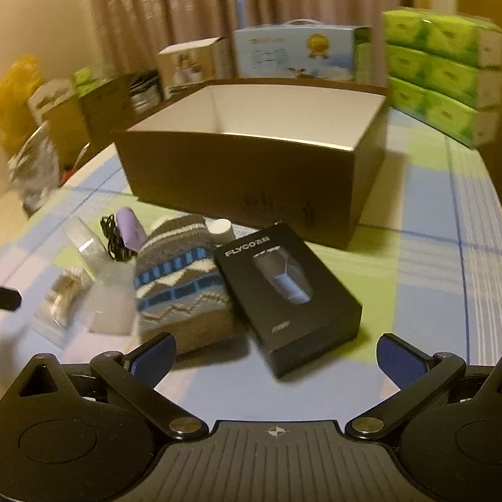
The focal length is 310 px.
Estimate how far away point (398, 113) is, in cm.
61.5
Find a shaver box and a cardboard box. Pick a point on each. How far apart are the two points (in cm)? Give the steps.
Shaver box: at (298, 310), depth ≈ 22.8 cm
Cardboard box: at (190, 62), depth ≈ 56.7 cm
Difference in the image plane ≈ 51.6 cm
Depth difference = 56.7 - 22.8 = 33.9 cm
Distance = sqrt(difference in the image plane^2 + depth difference^2) = sqrt(51.6^2 + 33.9^2) = 61.7 cm
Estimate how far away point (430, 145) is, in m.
0.497
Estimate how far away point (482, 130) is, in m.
0.461
